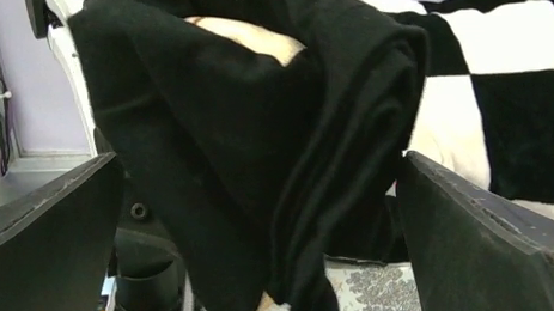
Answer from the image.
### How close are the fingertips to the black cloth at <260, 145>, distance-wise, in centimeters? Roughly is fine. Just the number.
3

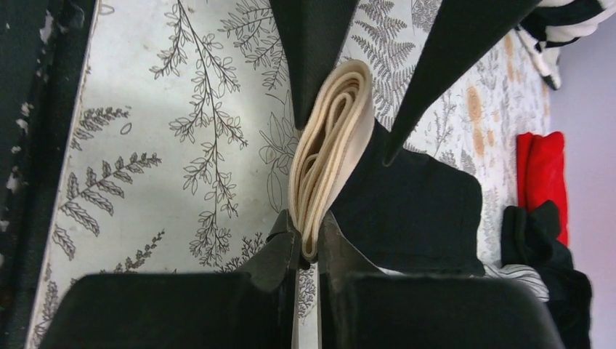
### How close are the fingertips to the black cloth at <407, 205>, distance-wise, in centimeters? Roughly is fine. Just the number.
10

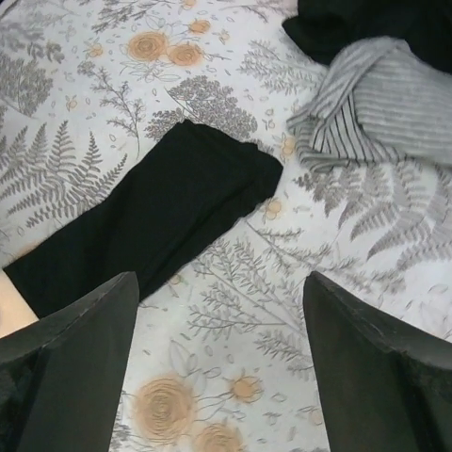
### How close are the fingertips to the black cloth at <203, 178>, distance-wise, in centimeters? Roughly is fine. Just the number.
17

